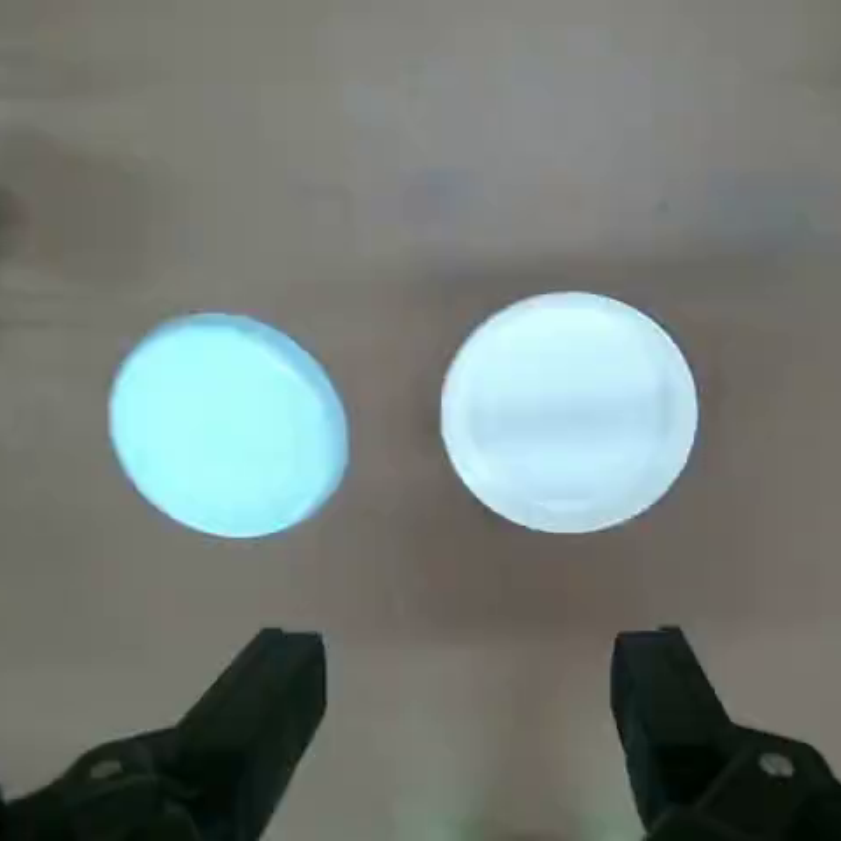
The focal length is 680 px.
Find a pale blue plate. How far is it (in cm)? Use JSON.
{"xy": [230, 424], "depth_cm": 49.3}
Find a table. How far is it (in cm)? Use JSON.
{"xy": [477, 734], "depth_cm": 62.1}
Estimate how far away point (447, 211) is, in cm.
46.3
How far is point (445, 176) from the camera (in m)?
0.456
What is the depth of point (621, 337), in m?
0.482
